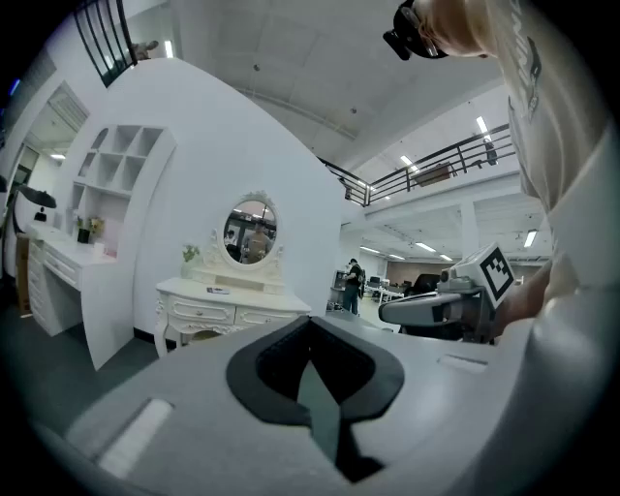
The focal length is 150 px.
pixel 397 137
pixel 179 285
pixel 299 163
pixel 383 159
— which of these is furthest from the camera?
pixel 383 159

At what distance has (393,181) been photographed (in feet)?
11.187

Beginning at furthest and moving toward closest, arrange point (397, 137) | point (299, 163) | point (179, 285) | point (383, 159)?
point (383, 159) > point (397, 137) > point (299, 163) > point (179, 285)

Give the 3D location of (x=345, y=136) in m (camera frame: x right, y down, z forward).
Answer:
(1.252, -4.023, 4.495)

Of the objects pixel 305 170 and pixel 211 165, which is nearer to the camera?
pixel 211 165

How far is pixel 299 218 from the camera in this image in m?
1.486

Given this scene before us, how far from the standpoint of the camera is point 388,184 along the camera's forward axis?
357.4cm

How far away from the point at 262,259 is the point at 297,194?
2.494ft

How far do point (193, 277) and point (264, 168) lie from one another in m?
1.194

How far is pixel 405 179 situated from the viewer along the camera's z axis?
3.069 meters

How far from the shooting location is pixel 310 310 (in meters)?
1.000

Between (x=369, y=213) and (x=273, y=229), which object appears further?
(x=369, y=213)

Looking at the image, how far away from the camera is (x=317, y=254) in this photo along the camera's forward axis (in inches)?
61.69

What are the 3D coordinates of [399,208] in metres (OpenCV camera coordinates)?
(1.935, -0.829, 2.853)

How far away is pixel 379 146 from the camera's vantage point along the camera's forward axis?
12.674ft

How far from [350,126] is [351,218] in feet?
11.674

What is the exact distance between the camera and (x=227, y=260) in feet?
3.802

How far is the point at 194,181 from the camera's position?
41.89 inches

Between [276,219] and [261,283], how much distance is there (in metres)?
0.614

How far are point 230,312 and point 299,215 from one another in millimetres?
1076

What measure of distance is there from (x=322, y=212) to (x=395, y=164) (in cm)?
536.2

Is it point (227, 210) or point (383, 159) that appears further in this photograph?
point (383, 159)

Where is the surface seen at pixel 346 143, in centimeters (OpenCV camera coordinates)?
(133.1, -386.9, 475.0)
